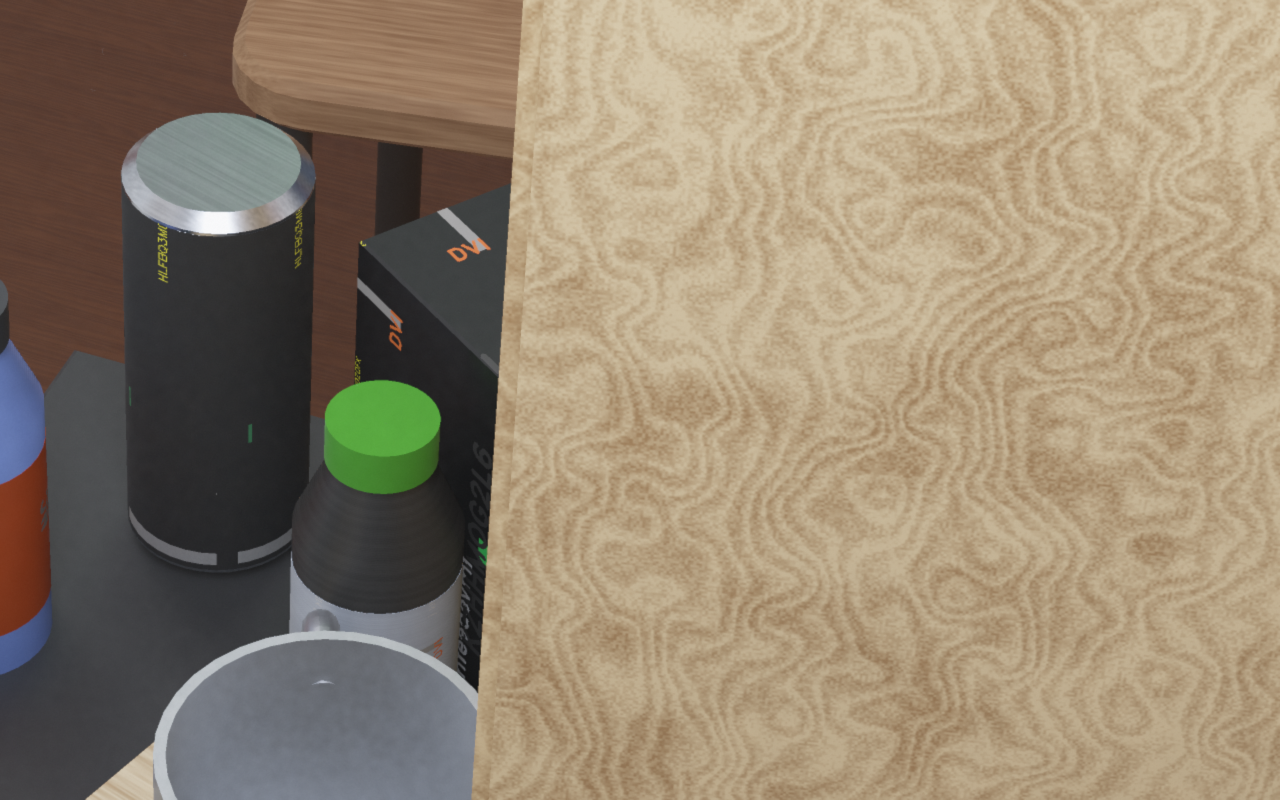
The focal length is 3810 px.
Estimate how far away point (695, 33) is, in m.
0.60
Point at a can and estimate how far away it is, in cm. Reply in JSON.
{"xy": [217, 338], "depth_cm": 105.0}
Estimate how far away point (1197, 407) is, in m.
0.65
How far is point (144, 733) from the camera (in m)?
1.06
